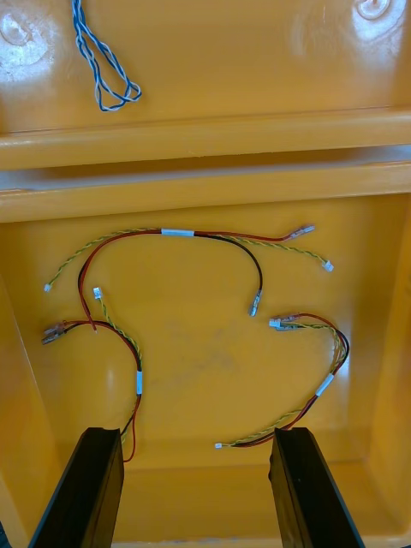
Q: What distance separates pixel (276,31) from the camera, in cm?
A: It's about 19.6 centimetres away.
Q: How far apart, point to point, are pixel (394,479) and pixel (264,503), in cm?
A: Close to 11.4 centimetres.
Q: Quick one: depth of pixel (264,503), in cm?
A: I'd say 30.3 centimetres.
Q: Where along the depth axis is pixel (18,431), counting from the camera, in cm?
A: Its depth is about 26.8 centimetres.
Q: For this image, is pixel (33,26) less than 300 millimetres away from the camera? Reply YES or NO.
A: YES
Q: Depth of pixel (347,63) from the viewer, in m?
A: 0.203 metres from the camera.
